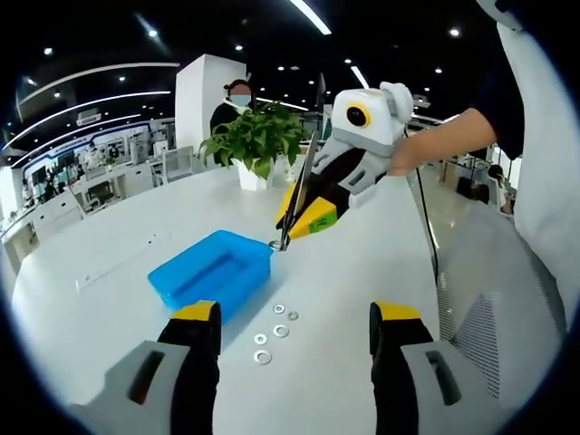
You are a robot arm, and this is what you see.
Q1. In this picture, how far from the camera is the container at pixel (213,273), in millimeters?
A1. 294

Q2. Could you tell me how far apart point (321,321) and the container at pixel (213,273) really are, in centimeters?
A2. 19.1

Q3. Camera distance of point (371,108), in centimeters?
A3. 14.6

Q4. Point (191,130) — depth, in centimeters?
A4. 267.9

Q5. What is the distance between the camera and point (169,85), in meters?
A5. 3.047

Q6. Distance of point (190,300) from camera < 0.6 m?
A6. Yes

